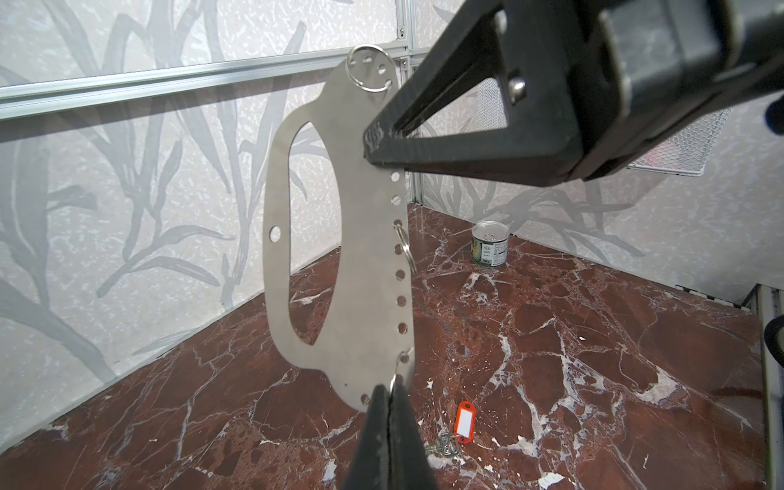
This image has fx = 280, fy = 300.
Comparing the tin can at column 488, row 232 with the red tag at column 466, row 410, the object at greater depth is the tin can.
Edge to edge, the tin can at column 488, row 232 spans 69 mm.
